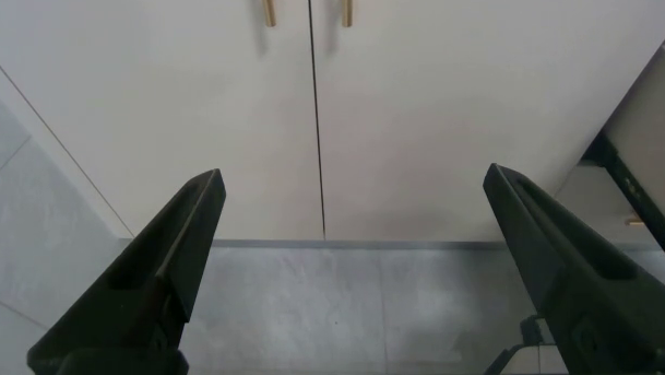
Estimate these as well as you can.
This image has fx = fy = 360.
What's the 3D distance the cabinet doors near column 440, row 114 to the grey floor near column 342, row 300? Tell me briefly.

Best guess: 16.8 inches.

What is the distance between the camera and the grey floor near column 342, row 300? Answer in a sentence.

It's 27.7 inches away.

In three-dimensional space, how far apart are pixel column 155, row 113 and pixel column 580, row 175? Tell me briefly.

~23.1 inches

In this picture, how far from the camera is pixel column 95, row 170? Answer in a sentence.

It's roughly 20.5 inches from the lens.

How far away from the viewer does pixel column 589, row 121 sit? Answer in a sentence.

I'd say 17.4 inches.

Find the distance between pixel column 367, row 90 and pixel column 582, row 177. Tell me briefly.

~14.0 inches

Work out how far the cabinet doors near column 440, row 114 is from the camera's viewpoint. Tell me briefly.

17.1 inches, roughly.

